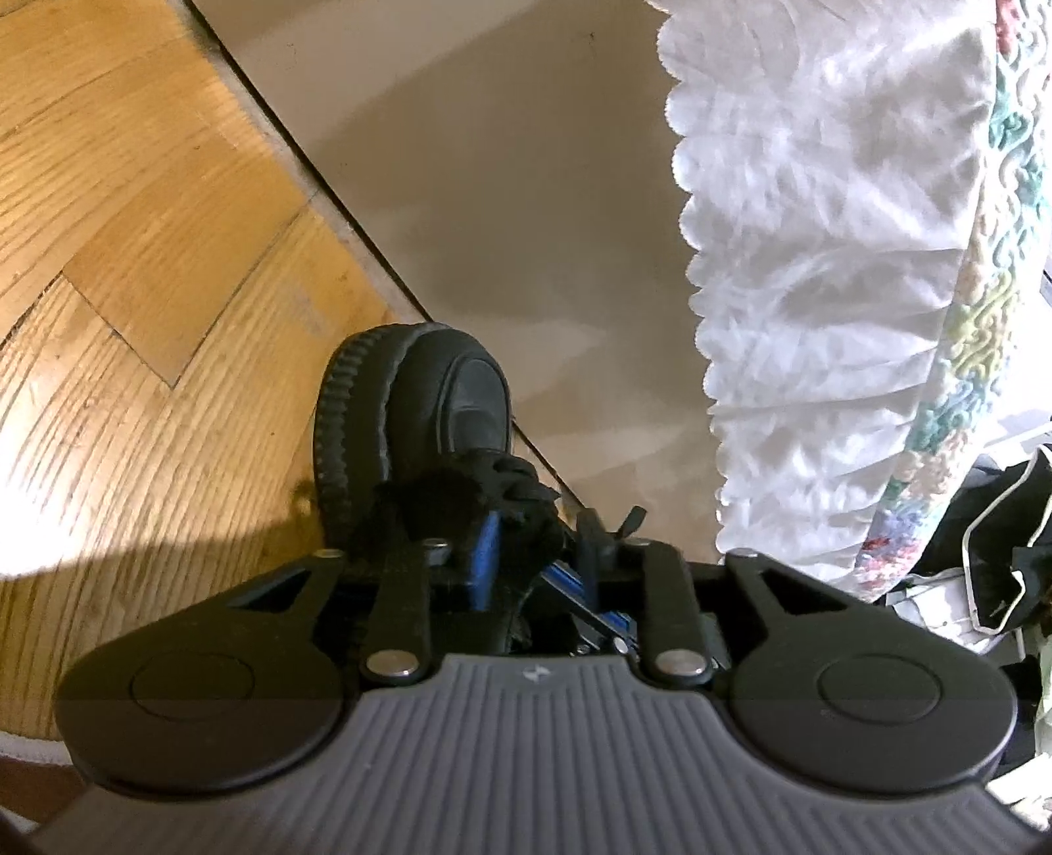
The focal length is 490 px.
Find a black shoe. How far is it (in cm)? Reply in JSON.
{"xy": [407, 396], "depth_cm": 22.5}
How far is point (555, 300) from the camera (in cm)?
33.5
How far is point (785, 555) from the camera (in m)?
0.586
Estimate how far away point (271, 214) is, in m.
0.224
